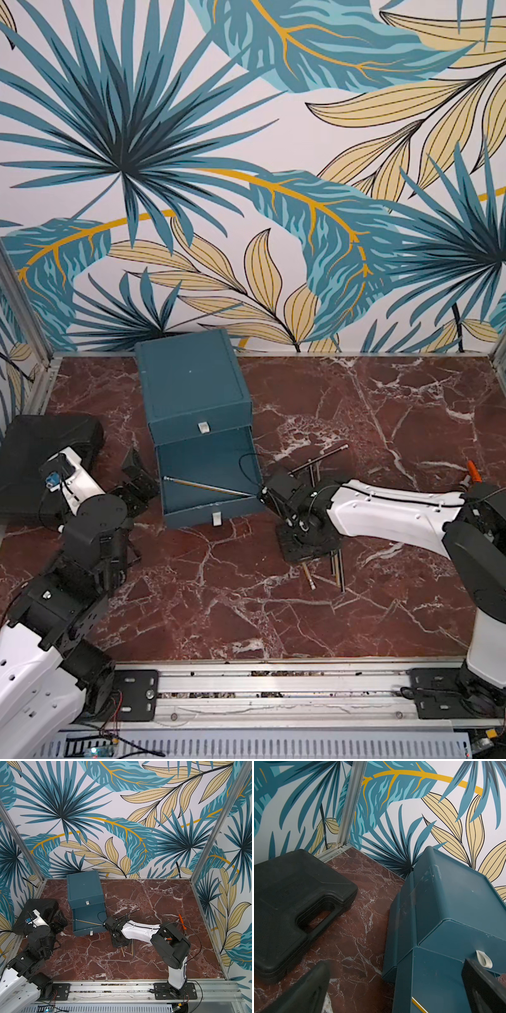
- left or right for the flat black plastic case at (266, 908)
- left
- How close are the fingertips to the teal drawer at (456, 900), distance-wise, in metres? Round it.
- 0.16m
- Quick check: fingertips to the flat black plastic case at (266, 908), along the approach axis, how far, in metres? Round it.
- 0.14m
